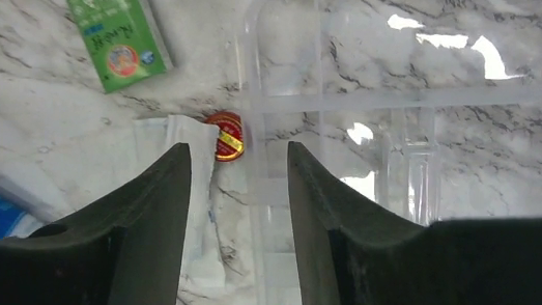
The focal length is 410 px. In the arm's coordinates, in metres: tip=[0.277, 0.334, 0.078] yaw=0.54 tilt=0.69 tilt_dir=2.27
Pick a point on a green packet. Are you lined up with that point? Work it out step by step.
Green packet: pixel (115, 23)
Going straight down, the gripper lands at: (259, 112)
Error right in the picture ~ -0.064 m
Error up in the picture ~ 0.047 m
Picture right, in the arm's axes = (cos(yaw), sin(yaw)) = (cos(0.54), sin(0.54)) = (0.858, 0.514)
Picture up, in the arm's axes = (-sin(yaw), cos(yaw)) = (-0.514, 0.858)
Move = error right * picture right + error up * picture up = -0.064 * (0.858, 0.514) + 0.047 * (-0.514, 0.858) = (-0.079, 0.007) m
New position = tip + move = (0.277, 0.334) + (-0.079, 0.007) = (0.198, 0.341) m
Length of the move = sqrt((-0.079)**2 + 0.007**2) = 0.079 m
Lined up (within 0.02 m)? 0.079 >= 0.02, so no
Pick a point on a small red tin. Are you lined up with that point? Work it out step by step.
Small red tin: pixel (226, 135)
Going straight down, the gripper lands at: (259, 112)
Error right in the picture ~ -0.017 m
Error up in the picture ~ -0.011 m
Picture right, in the arm's axes = (cos(yaw), sin(yaw)) = (cos(0.54), sin(0.54)) = (0.858, 0.514)
Picture up, in the arm's axes = (-sin(yaw), cos(yaw)) = (-0.514, 0.858)
Move = error right * picture right + error up * picture up = -0.017 * (0.858, 0.514) + (-0.011) * (-0.514, 0.858) = (-0.009, -0.018) m
New position = tip + move = (0.277, 0.334) + (-0.009, -0.018) = (0.268, 0.316) m
Length of the move = sqrt((-0.009)**2 + (-0.018)**2) = 0.02012 m
Lined up (within 0.02 m)? 0.02012 >= 0.02, so no
